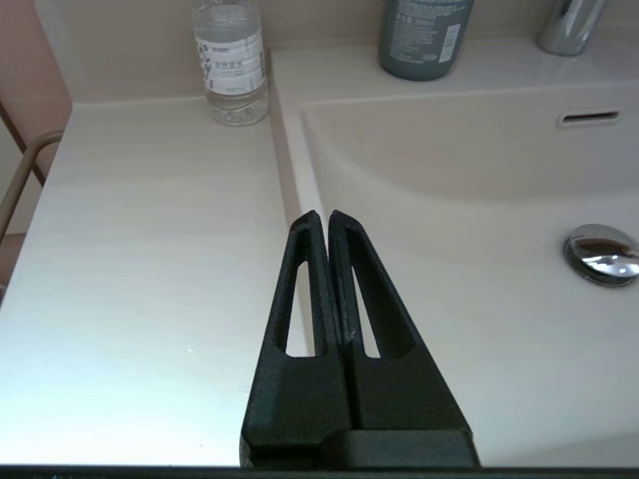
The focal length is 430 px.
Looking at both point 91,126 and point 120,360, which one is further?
point 91,126

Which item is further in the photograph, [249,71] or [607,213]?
[607,213]

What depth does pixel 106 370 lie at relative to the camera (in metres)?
0.275

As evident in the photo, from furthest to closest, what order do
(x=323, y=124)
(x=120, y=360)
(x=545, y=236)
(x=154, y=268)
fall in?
(x=545, y=236), (x=323, y=124), (x=154, y=268), (x=120, y=360)

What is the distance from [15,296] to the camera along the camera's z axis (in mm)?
304

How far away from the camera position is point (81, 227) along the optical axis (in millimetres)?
353

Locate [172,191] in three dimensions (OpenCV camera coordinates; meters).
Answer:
(-0.137, -0.045, 0.389)

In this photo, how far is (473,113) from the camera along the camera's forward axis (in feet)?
1.392

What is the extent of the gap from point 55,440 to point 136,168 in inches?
9.89

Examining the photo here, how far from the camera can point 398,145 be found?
16.81 inches

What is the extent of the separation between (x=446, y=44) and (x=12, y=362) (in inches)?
16.87

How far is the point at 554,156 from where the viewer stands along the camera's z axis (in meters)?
0.463

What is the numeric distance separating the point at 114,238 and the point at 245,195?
0.120 meters

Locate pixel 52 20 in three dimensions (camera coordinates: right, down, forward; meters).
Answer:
(-0.262, -0.214, 0.399)

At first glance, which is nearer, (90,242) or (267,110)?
(90,242)

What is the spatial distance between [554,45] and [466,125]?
0.138 meters

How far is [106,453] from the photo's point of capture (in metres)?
0.244

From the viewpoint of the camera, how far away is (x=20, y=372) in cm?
26.9

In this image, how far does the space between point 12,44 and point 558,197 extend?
1.985ft

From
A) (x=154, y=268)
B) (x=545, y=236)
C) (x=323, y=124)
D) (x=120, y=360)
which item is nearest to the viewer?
(x=120, y=360)

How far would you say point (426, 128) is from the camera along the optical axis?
42.4cm

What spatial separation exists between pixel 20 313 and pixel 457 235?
391 mm

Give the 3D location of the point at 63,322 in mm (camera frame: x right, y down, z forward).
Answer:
(-186, 61, 295)
